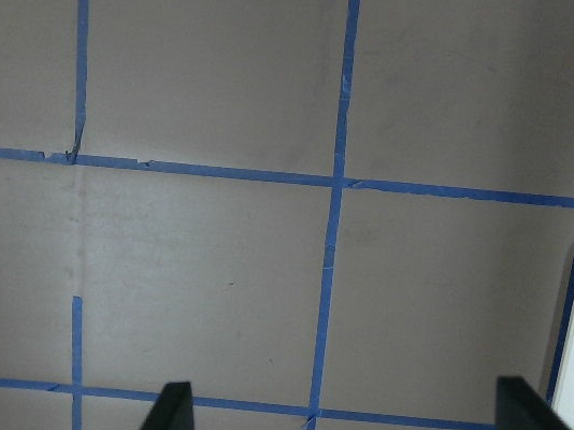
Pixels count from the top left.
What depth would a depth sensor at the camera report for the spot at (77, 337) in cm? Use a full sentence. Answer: In this image, the depth of the spot at (77, 337) is roughly 51.8 centimeters.
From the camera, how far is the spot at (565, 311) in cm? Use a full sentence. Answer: The camera is separated from the spot at (565, 311) by 48.4 centimeters.
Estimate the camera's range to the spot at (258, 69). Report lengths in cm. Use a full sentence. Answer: From where the picture was taken, the spot at (258, 69) is about 45.8 centimeters away.
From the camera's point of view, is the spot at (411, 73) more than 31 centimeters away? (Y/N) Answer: Y
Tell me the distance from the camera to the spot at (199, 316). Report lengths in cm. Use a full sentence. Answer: Measured from the camera, the spot at (199, 316) is 50.7 centimeters away.
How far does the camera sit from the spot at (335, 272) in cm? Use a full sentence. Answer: The spot at (335, 272) is at a depth of 49.0 centimeters.
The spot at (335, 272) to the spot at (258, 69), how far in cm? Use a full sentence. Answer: The distance of the spot at (335, 272) from the spot at (258, 69) is about 20.6 centimeters.
